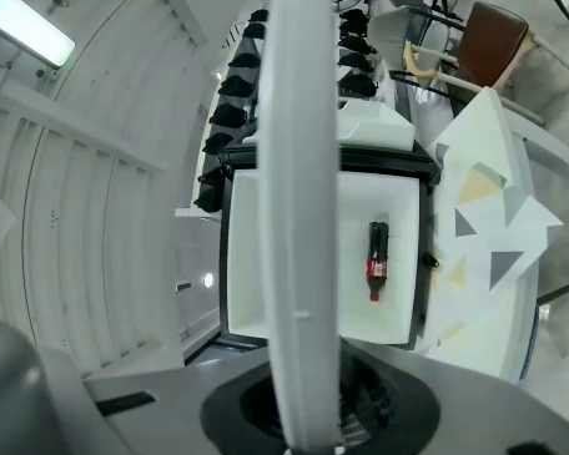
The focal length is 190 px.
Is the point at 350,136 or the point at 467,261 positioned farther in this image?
the point at 350,136

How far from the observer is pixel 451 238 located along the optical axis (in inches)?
10.55

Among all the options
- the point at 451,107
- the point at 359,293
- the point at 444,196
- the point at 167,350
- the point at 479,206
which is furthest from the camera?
the point at 167,350

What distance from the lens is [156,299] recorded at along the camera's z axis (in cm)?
163.8

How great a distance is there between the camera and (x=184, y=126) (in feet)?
6.891

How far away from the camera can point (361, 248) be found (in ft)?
1.733

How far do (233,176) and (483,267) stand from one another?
0.510m

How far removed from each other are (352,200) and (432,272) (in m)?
0.272

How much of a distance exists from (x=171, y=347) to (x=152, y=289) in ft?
2.012

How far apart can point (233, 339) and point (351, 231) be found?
0.423 meters

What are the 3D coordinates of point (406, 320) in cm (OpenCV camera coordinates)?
(27.2, 21.2, 33.8)

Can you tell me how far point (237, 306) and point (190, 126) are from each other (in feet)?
8.251

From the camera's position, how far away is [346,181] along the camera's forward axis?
15.84 inches

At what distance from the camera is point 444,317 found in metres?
0.252

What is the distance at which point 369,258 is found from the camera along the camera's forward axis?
49.6 cm

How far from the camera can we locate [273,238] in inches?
2.05

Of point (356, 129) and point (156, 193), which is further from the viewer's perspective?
point (156, 193)

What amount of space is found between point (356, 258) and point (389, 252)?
0.338 feet

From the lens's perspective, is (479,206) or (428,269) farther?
(428,269)

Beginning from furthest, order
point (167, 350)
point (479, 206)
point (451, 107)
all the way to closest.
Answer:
point (167, 350)
point (451, 107)
point (479, 206)

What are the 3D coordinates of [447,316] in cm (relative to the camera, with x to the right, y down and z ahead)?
(29.8, 16.2, 24.5)

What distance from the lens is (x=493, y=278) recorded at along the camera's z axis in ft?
0.519

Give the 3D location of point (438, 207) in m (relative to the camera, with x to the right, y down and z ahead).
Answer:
(0.319, -0.050, 0.315)
